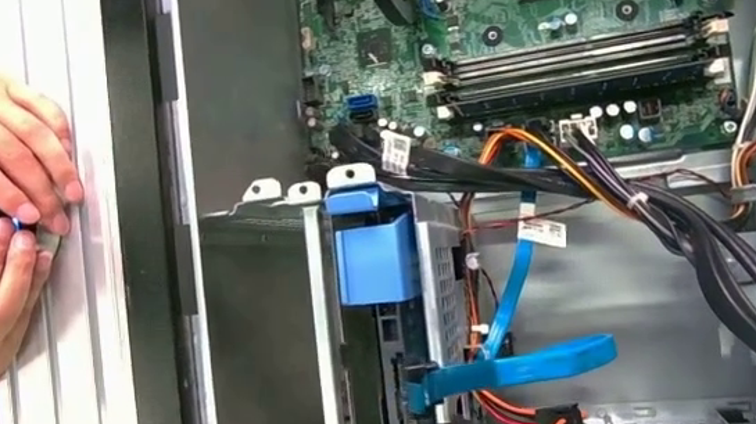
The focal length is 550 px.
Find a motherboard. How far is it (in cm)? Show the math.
Position in the image: (462, 20)
Opposite edges: (300, 29), (726, 29)
Size in pixels = 726 - 300 = 426 px
Actual size ≈ 24.3 cm
Depth = focal length × actual size / size in pixels = 550 × 24.3 / 426 = 31.4 cm
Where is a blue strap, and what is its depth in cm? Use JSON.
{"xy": [563, 366], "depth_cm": 15.7}
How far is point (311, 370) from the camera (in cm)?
31.5
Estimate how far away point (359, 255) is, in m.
0.189
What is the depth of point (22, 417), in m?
0.421
